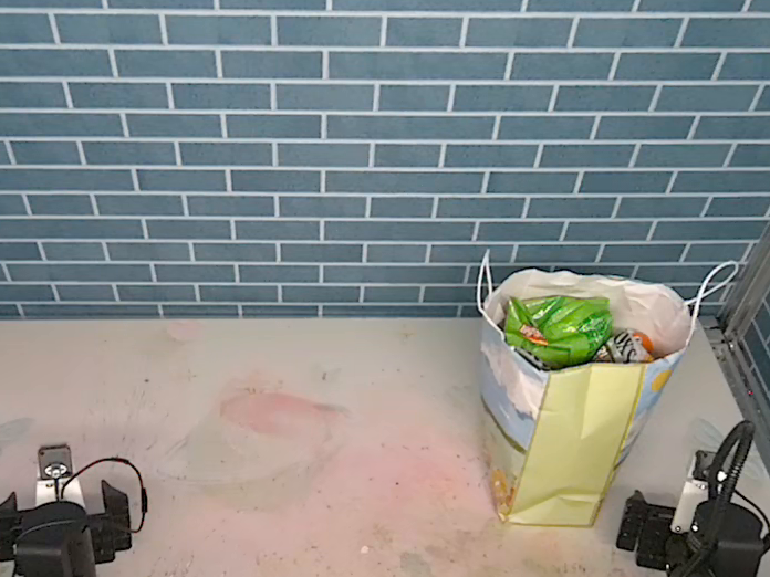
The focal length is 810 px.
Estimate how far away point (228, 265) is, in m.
1.214
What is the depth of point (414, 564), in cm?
98.8
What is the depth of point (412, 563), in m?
0.988
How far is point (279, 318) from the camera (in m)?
1.266
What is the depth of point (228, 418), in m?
1.138
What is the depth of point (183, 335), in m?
1.239
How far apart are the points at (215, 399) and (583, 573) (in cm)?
53.9
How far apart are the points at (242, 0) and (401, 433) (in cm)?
57.3
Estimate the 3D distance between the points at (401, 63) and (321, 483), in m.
0.528
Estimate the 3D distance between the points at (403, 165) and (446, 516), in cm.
46.4
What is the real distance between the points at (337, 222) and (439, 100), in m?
0.223
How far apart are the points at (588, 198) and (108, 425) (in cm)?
73.0
